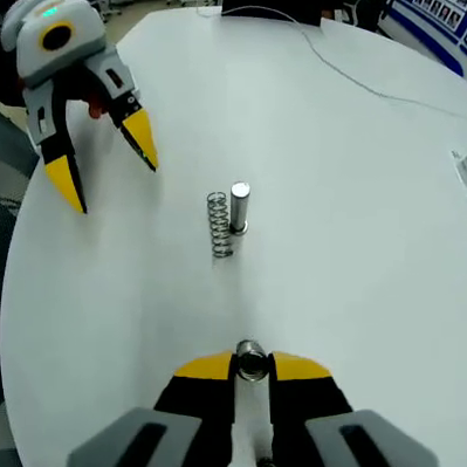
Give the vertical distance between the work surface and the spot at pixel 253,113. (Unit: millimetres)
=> Approximately 0 mm.
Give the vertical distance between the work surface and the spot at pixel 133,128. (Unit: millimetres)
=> Approximately 61 mm.
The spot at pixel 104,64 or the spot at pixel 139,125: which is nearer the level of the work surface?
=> The spot at pixel 139,125.
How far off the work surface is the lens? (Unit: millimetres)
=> Approximately 183 mm.
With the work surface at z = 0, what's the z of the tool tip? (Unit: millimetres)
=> Approximately 45 mm.
